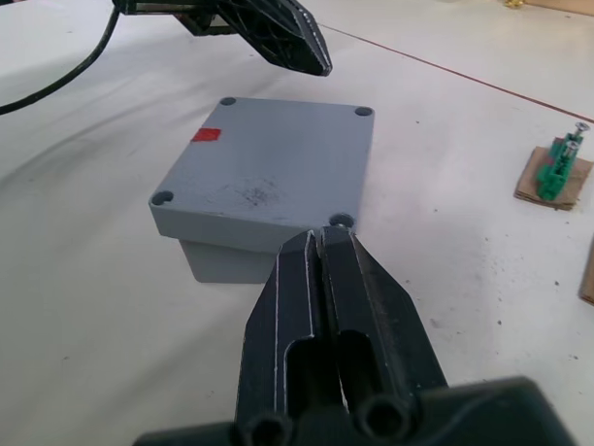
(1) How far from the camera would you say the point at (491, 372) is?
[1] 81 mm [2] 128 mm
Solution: 2
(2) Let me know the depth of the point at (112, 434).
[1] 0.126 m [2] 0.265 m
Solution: 1
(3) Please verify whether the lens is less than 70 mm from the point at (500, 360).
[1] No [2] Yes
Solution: 1
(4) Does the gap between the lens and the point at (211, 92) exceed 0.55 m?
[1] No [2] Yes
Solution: 1
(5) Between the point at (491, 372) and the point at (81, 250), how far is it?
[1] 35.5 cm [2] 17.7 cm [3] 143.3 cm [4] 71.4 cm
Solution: 2
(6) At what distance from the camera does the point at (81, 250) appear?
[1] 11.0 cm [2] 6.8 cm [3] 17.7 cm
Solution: 3
